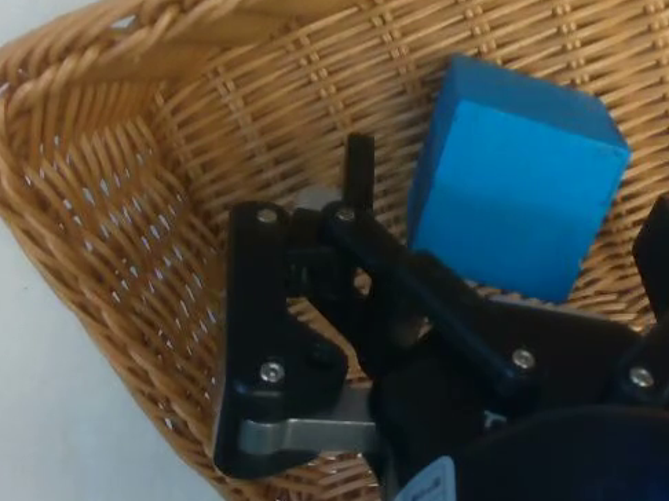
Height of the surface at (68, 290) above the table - 6.5 cm
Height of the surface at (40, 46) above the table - 6.0 cm
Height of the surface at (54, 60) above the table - 5.9 cm
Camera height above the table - 27.9 cm
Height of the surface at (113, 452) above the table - 0.0 cm
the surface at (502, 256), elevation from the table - 6.8 cm
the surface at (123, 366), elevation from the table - 6.3 cm
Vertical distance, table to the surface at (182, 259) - 2.8 cm
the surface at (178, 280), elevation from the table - 3.5 cm
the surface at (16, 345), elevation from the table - 0.0 cm
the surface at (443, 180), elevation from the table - 6.8 cm
